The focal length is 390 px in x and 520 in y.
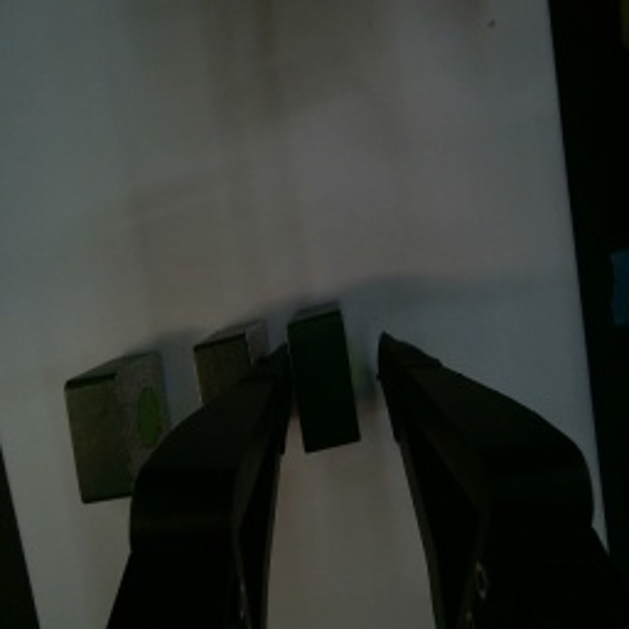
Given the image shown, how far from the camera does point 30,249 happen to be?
0.585 feet

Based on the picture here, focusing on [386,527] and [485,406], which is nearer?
[485,406]

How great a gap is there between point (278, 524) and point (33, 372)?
0.425 ft

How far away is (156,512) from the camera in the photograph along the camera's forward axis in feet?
0.229

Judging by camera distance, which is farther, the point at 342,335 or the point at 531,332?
the point at 531,332

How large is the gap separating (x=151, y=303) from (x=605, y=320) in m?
0.202

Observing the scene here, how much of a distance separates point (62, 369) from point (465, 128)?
0.202m

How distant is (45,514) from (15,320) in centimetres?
7.2

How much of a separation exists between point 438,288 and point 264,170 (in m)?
0.086

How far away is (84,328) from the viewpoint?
0.588 feet

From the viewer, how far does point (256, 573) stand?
10.0 cm

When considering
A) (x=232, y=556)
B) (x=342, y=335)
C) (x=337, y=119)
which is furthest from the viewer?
(x=337, y=119)

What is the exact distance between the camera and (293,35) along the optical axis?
0.165 metres

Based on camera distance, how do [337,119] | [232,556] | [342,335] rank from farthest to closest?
[337,119], [342,335], [232,556]

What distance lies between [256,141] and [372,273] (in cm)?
6.7

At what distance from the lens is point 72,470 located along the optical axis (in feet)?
0.605

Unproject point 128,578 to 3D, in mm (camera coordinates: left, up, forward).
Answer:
(34, -35, 68)

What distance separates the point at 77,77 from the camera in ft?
0.563

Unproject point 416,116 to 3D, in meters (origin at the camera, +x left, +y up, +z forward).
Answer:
(-0.043, 0.064, 0.164)

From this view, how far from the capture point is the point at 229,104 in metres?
0.168

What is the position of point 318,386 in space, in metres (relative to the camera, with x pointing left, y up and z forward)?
(-0.001, -0.019, 0.139)

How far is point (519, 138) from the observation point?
0.162m

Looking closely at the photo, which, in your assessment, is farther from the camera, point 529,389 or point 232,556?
point 529,389
